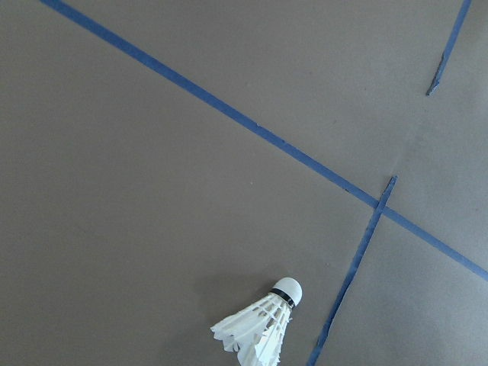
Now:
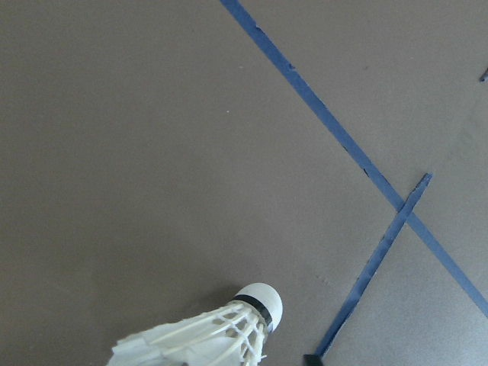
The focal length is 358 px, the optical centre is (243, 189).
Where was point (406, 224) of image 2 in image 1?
[382, 215]
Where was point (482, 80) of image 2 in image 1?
[428, 94]
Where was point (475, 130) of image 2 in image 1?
[427, 133]
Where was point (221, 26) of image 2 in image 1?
[236, 130]
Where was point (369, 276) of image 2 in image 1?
[361, 255]
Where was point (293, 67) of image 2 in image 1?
[285, 139]
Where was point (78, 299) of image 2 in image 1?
[195, 305]
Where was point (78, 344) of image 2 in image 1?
[200, 327]
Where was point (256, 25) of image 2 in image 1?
[257, 121]
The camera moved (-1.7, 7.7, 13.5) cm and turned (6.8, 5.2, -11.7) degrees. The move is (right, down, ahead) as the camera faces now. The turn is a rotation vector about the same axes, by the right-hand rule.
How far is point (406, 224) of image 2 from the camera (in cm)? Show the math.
Match in image 1: (382, 215)
Lens distortion: small
Corrected for the turn = (382, 215) rotated by (-6.8, -5.2, 11.7) degrees = (336, 281)
Shift in x = 336 - 406 = -70 px
Pixels from centre = 336 - 243 = 93 px
Depth = (focal length * move right - pixels from centre * move ahead) / shift = (358 * (-1.7) - 93 * 13.5) / (-70) = (-608.6 - 1255.5) / (-70) = -1864.1 / (-70) = 26.6 cm
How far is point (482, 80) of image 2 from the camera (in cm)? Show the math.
Match in image 1: (428, 94)
Lens distortion: small
Corrected for the turn = (428, 94) rotated by (-6.8, -5.2, 11.7) degrees = (396, 175)
Shift in y = 175 - 80 = 95 px
Pixels from centre = 175 - 189 = -14 px
Depth = (focal length * move down - pixels from centre * move ahead) / shift = (358 * 7.7 - (-14) * 13.5) / 95 = (2756.6 - (-189)) / 95 = 2945.6 / 95 = 31.0 cm
